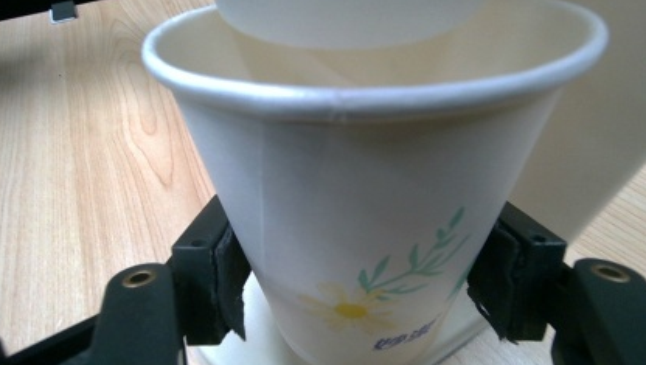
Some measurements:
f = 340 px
In terms of depth, which comes first from the camera: the lowest paper cup at (368, 188) or the spot at (592, 241)?
A) the lowest paper cup at (368, 188) B) the spot at (592, 241)
A) the lowest paper cup at (368, 188)
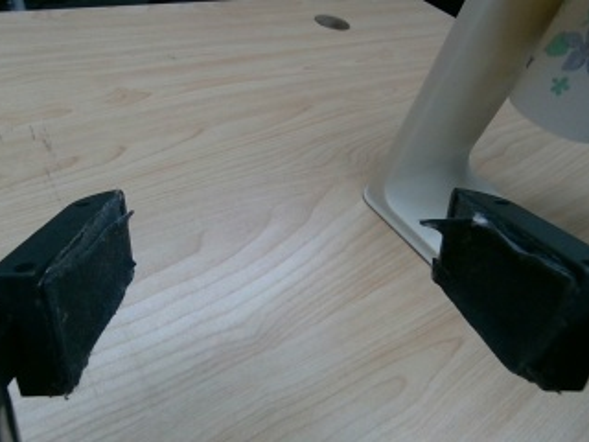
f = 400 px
In terms of depth, which comes first from the camera: the white stand at (446, 139) or the spot at (413, 41)?
A) the white stand at (446, 139) B) the spot at (413, 41)
A) the white stand at (446, 139)
